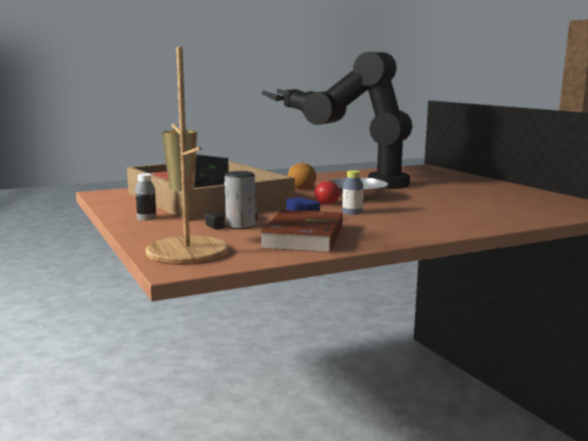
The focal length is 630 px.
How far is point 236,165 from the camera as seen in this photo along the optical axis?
1831mm

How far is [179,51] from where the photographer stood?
1.121 meters

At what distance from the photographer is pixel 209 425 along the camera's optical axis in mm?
1883

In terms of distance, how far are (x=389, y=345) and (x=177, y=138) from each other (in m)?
1.522

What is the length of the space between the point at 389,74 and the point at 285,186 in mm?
514

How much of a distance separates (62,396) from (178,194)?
97.4 cm

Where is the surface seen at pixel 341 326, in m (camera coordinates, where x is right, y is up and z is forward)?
(0.197, -0.441, 2.622)

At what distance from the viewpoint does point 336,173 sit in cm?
211.6

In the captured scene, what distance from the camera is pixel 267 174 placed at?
1695mm

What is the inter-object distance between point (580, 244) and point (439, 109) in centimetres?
71.5

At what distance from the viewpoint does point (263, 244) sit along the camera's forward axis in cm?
124.8

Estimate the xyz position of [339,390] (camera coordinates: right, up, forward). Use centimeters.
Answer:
(15.2, -57.0, 209.8)

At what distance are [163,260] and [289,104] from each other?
95.0cm

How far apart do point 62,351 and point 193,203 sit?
1.232 metres

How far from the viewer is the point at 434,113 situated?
88.83 inches

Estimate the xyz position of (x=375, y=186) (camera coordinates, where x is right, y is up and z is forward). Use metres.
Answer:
(0.229, 0.094, 1.771)

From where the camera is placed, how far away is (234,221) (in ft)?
4.544

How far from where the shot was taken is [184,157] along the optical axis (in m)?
1.167

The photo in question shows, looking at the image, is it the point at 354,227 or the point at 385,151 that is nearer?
the point at 354,227
